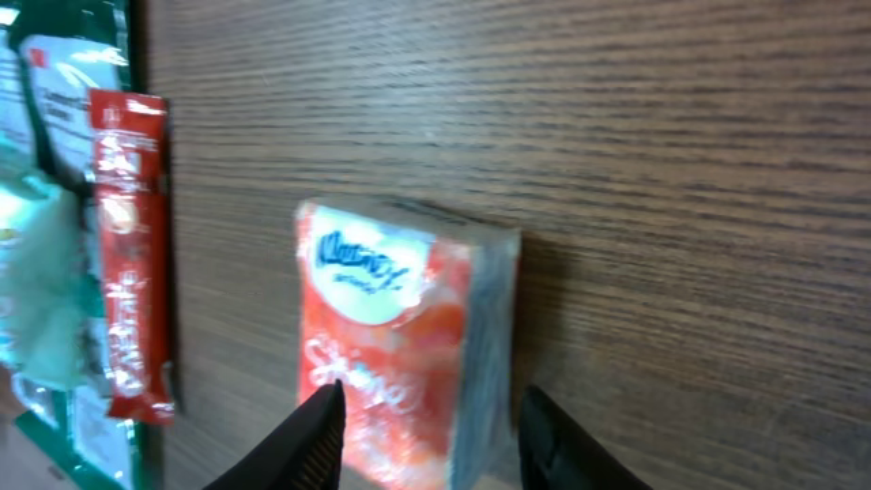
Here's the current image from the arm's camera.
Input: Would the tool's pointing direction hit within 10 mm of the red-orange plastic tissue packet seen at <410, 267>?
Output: No.
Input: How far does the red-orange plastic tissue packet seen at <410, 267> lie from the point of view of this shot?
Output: 95 mm.
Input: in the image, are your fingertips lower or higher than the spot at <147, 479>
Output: Higher.
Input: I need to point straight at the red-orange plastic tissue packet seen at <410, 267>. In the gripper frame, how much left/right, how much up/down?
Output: 4 mm left, 27 mm up.
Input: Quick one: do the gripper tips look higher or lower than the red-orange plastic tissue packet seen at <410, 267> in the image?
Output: Lower.
